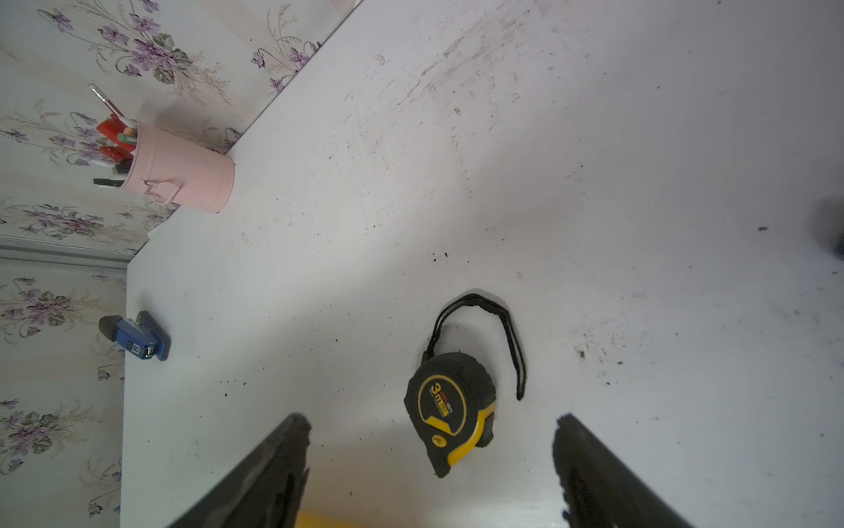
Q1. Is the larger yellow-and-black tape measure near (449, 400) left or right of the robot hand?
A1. Right, no doubt.

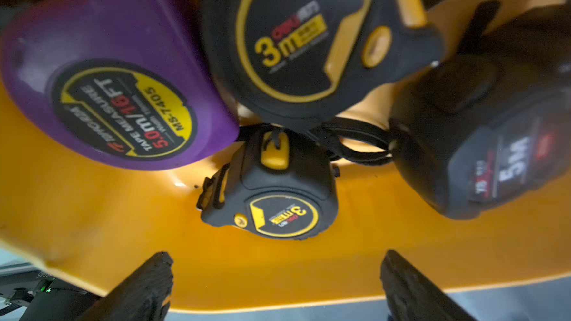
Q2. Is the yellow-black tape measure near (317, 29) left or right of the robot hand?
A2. Right, no doubt.

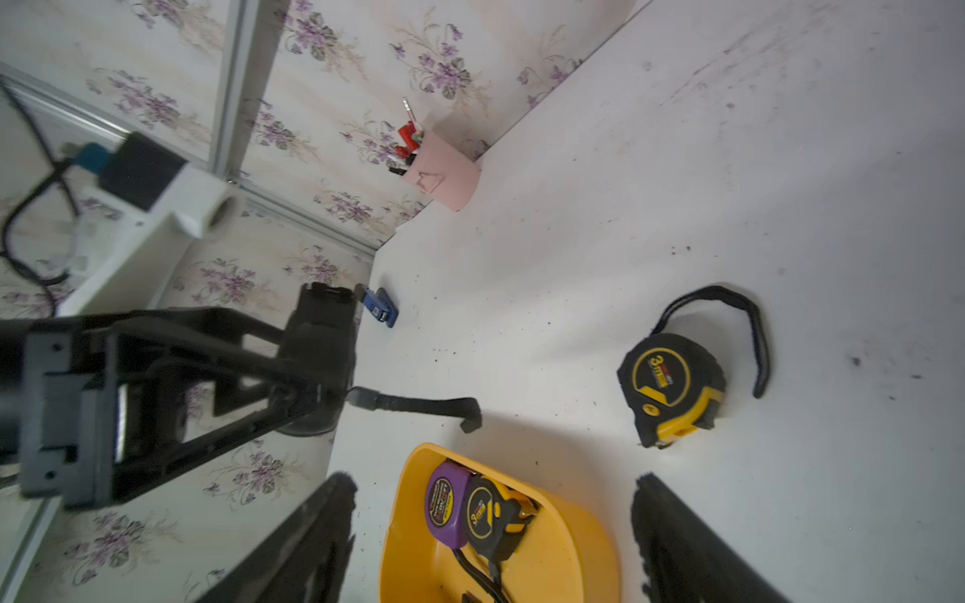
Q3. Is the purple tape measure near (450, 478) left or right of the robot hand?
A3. Left, no doubt.

